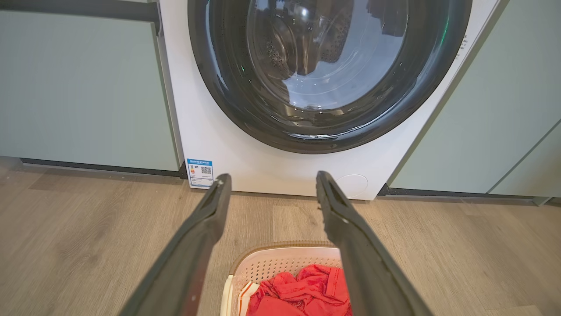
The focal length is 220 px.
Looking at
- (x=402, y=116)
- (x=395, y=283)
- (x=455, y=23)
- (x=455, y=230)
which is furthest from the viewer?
(x=455, y=230)

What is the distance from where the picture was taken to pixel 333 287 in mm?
428

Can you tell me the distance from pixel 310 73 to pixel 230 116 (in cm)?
19.5

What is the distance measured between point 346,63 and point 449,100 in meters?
0.28

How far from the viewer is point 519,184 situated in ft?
2.47

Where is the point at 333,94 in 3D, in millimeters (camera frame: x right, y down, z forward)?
(121, -126, 479)

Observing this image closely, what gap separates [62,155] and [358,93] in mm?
788

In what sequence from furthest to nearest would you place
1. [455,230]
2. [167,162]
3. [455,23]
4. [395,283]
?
[455,230] > [167,162] > [455,23] > [395,283]

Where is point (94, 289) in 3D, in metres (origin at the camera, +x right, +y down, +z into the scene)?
(-0.397, 0.296, 0.437)

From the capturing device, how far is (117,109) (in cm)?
48.4

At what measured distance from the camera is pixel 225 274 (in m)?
0.50

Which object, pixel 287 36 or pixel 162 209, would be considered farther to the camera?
pixel 162 209

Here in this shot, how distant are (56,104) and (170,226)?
395 mm

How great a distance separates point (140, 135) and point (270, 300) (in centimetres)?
48.5

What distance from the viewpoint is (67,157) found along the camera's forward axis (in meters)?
0.58

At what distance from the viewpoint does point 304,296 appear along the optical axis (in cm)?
42.2

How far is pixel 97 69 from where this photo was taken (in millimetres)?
423

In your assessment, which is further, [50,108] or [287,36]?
[50,108]

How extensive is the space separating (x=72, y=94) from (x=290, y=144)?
498 millimetres

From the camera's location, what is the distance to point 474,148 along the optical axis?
0.62 meters

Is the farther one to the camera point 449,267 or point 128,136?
point 449,267

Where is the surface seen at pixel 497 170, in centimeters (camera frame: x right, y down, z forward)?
(73.6, 6.5, 69.3)

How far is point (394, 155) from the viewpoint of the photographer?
0.59 m
